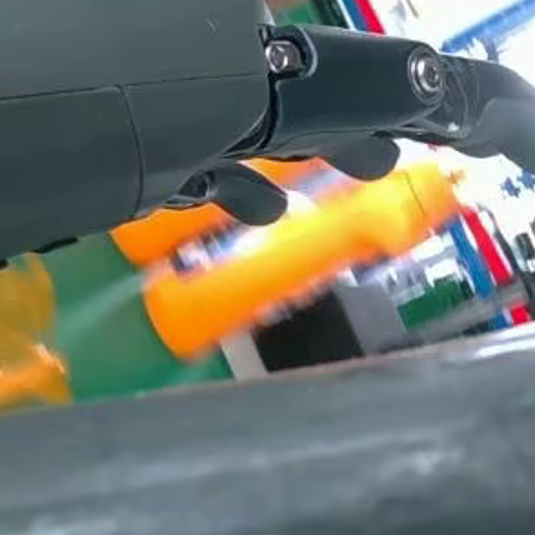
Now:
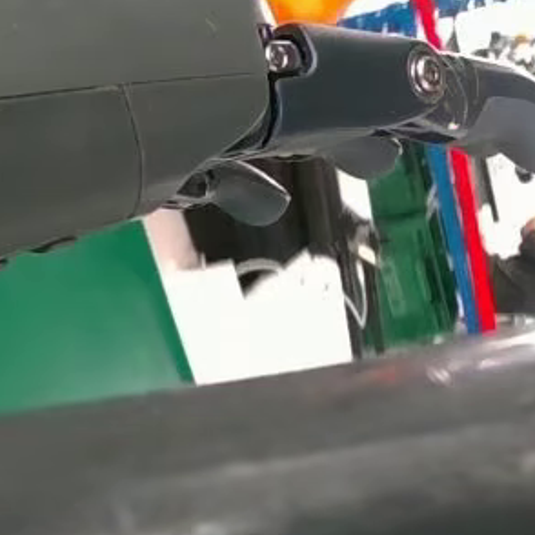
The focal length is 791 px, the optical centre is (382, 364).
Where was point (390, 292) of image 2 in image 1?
hidden
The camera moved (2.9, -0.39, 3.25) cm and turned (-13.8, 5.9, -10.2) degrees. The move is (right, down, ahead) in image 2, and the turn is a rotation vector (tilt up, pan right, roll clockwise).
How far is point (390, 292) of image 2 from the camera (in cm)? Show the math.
Match in image 1: hidden, so can't triangulate
Estimated depth ≈ 252.8 cm
